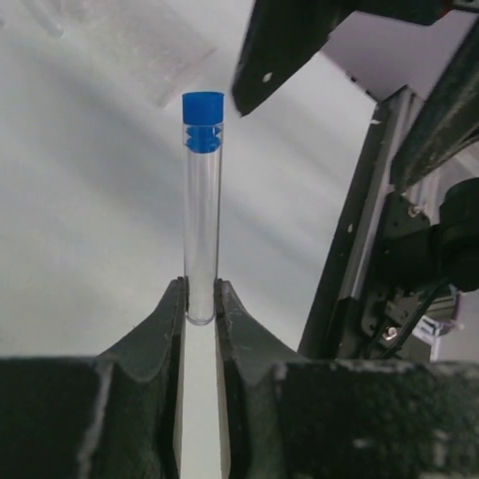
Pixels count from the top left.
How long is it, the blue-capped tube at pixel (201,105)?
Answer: 8.5 cm
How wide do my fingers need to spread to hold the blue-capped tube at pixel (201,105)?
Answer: 1.2 cm
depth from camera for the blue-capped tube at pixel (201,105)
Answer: 11.8 cm
